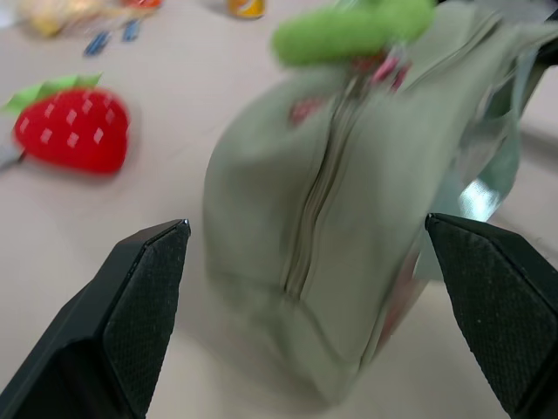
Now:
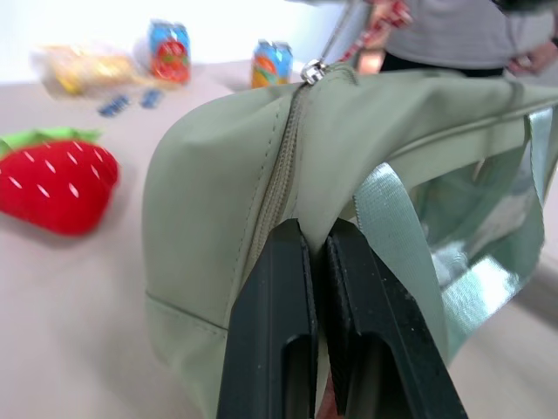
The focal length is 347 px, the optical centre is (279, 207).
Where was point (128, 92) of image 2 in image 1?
[105, 26]
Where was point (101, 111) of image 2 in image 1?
[85, 50]
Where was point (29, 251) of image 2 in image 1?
[71, 193]
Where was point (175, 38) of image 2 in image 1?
out of view
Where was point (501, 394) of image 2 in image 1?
hidden
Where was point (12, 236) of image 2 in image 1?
[52, 181]
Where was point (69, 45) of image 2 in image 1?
out of view
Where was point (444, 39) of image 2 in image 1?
out of view
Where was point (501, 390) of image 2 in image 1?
hidden
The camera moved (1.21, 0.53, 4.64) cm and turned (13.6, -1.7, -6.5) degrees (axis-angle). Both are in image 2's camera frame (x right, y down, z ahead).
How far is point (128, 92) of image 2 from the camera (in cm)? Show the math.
Same point in image 1: (105, 26)
Lens distortion: small
With the camera's turn undone = (105, 26) rotated by (-13.6, 1.7, 6.5) degrees = (148, 107)
Parallax in x = 148 - 128 = 20 px
Pixels from centre = 148 - 279 = -131 px
Depth = (focal length × move right - pixels from centre × move ahead) / parallax = (347 × 1.21 - (-131) × 4.64) / 20 = (419.87 - (-607.84)) / 20 = 1027.71 / 20 = 51.4 cm
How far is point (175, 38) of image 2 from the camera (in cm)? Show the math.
Same point in image 1: out of view, so can't triangulate
Depth by eye ≈ 54.0 cm
